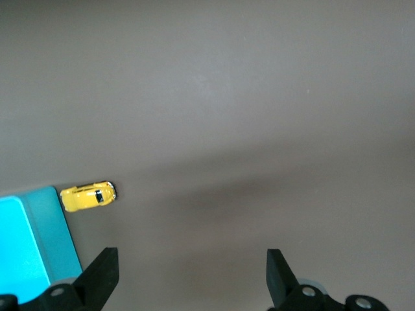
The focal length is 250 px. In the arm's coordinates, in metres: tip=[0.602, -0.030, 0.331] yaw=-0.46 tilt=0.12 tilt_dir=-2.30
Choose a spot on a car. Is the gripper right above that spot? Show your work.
Car: at (88, 196)
Where the gripper would land: (209, 155)
Gap right in the picture ~ -0.238 m
Gap up in the picture ~ -0.072 m
Picture right, in the arm's axes = (cos(yaw), sin(yaw)) = (cos(-0.46), sin(-0.46)) = (0.896, -0.444)
Picture up, in the arm's axes = (-sin(yaw), cos(yaw)) = (0.444, 0.896)
Move = gap right * picture right + gap up * picture up = -0.238 * (0.896, -0.444) + (-0.072) * (0.444, 0.896) = (-0.245, 0.041) m
Goal = tip + move = (0.602, -0.030) + (-0.245, 0.041) = (0.357, 0.011) m
Distance to move = sqrt((-0.245)**2 + 0.041**2) = 0.248 m
Lined up (within 0.02 m)? 0.248 >= 0.02, so no
